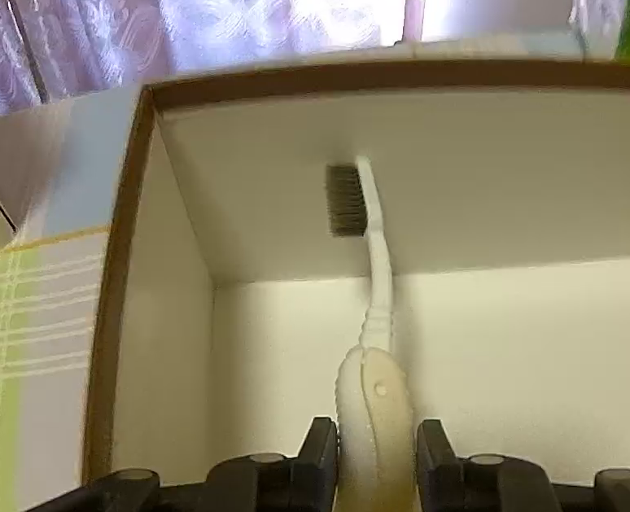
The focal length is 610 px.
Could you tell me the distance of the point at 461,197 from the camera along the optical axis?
0.739 ft

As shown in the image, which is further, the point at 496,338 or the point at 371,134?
the point at 496,338

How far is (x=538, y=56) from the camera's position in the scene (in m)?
0.18

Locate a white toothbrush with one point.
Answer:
[382,270]

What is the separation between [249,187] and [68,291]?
118 mm

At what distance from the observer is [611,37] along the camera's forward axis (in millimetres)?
304

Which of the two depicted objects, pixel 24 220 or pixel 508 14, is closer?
pixel 24 220

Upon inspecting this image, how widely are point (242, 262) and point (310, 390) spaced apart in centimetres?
6.0

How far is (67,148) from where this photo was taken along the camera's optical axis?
0.33m

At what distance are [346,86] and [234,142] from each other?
0.137 ft

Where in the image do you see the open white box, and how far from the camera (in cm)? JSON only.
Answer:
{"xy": [548, 187], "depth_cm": 22.1}

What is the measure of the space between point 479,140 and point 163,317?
11.9cm

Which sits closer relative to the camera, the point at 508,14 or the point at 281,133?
the point at 281,133

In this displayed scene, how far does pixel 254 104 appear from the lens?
0.605 ft

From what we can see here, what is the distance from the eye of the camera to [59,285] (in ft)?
0.91

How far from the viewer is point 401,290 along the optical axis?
0.863 ft

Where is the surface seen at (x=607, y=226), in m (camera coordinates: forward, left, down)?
(0.242, -0.126, -0.014)

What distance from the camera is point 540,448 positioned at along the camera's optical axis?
21.9 cm

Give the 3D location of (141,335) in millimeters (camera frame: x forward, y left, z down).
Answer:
(157, 47, 21)
